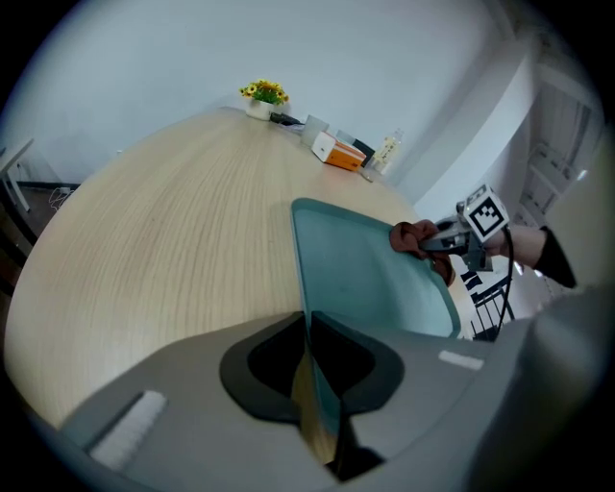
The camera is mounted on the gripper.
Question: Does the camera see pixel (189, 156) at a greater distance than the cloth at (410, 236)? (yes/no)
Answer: No.

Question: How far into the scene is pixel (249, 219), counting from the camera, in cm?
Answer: That's 15 cm.

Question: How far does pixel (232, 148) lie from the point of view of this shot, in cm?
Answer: Around 23 cm.

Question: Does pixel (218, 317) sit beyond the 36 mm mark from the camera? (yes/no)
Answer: Yes.

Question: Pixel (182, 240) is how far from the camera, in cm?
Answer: 10 cm from the camera.

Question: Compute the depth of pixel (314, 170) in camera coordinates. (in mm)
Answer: Roughly 321 mm.

